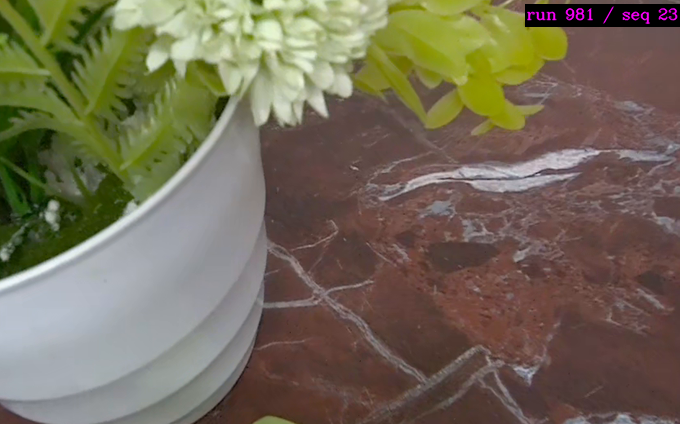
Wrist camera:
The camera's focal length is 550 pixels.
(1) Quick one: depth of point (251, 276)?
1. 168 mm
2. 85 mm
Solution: 1
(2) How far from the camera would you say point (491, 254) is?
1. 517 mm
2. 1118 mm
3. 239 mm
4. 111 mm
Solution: 3
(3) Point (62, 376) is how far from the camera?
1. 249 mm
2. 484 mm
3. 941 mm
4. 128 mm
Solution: 4
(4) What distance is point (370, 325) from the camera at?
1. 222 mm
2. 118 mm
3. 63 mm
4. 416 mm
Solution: 1
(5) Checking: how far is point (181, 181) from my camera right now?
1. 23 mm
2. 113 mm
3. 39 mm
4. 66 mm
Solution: 2
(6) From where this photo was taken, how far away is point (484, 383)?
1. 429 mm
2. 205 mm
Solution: 2
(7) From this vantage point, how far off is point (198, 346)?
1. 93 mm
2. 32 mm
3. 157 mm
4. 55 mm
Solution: 3
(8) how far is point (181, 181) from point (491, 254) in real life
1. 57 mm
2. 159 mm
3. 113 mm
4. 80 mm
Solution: 2
